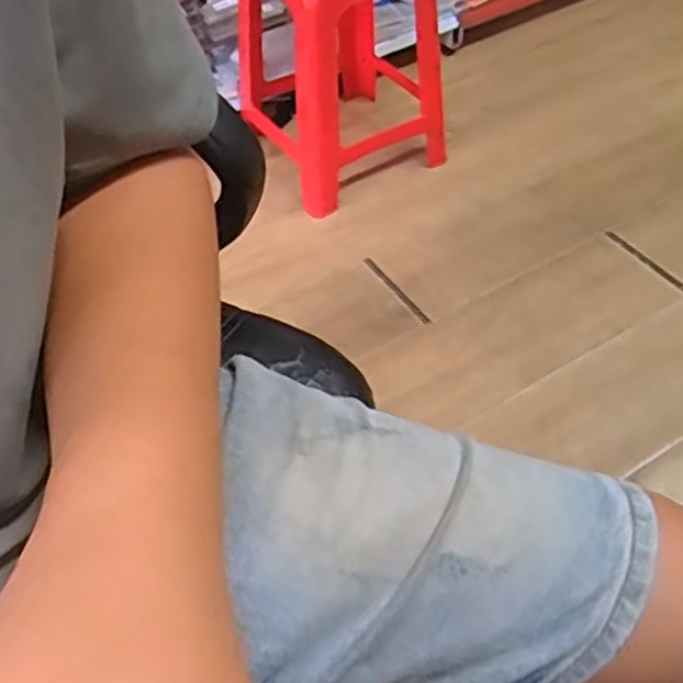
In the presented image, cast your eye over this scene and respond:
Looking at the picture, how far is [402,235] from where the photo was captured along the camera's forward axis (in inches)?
54.13

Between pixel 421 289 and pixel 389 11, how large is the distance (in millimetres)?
683

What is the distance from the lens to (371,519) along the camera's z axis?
1.295ft

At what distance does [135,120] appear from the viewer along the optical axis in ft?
0.949

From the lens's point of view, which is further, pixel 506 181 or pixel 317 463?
pixel 506 181

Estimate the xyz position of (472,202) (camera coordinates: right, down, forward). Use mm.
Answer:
(253, -271, 1448)

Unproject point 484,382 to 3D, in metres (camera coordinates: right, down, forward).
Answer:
(0.222, 0.062, 1.186)

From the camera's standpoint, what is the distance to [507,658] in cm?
40.3

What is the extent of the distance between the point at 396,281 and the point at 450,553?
3.048 feet

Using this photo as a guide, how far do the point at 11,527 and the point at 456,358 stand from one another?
96.6 centimetres

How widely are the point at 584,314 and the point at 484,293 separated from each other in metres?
0.163

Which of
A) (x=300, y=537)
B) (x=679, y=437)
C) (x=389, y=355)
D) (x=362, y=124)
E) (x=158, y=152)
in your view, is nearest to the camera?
(x=158, y=152)

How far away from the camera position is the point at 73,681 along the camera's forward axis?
0.475 ft

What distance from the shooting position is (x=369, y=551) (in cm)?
39.0

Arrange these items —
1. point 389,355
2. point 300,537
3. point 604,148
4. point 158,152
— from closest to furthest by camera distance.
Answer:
point 158,152, point 300,537, point 389,355, point 604,148

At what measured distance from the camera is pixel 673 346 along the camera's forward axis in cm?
119.5

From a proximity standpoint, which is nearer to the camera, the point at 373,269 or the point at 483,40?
the point at 373,269

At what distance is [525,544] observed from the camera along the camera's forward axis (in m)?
0.403

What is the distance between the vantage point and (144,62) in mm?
282

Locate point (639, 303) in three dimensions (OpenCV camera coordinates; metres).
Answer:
(0.485, -0.064, 1.248)

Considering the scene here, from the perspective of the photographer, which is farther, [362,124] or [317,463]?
[362,124]

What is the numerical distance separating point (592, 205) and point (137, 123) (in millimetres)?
1318

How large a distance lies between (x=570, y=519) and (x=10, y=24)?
354 millimetres
